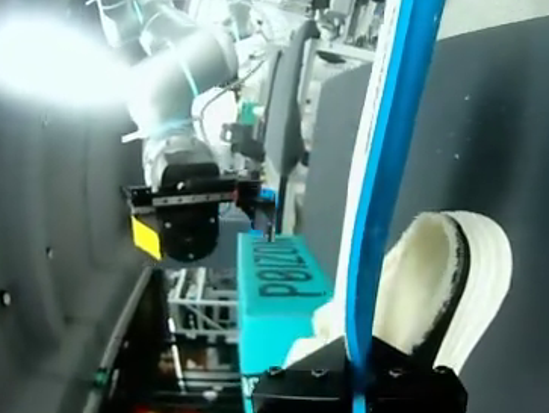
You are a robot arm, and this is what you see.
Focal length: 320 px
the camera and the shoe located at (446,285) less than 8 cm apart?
no
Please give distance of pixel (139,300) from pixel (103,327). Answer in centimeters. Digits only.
97.2
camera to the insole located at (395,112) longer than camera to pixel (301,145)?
no
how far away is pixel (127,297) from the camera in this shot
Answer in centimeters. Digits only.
448.1
